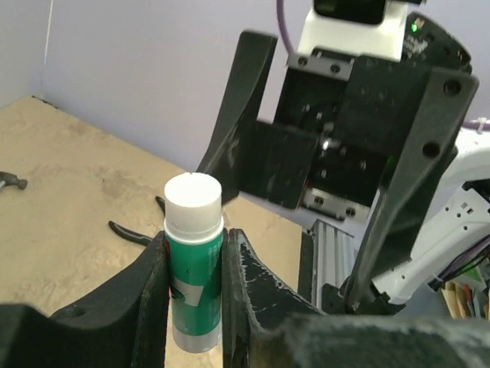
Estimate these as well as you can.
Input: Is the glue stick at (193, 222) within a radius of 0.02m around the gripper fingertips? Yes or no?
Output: no
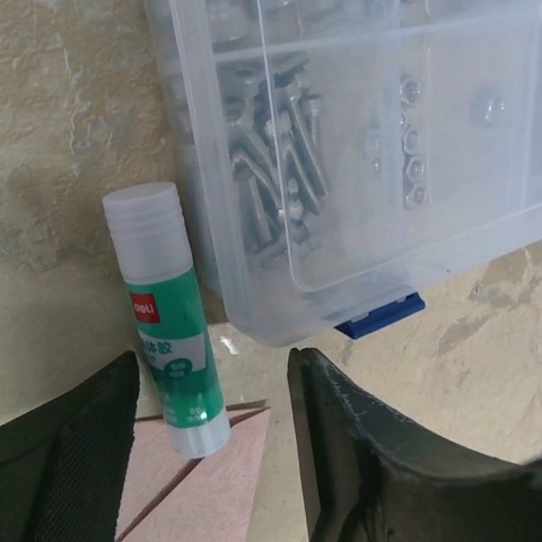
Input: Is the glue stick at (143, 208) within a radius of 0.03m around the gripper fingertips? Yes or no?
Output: no
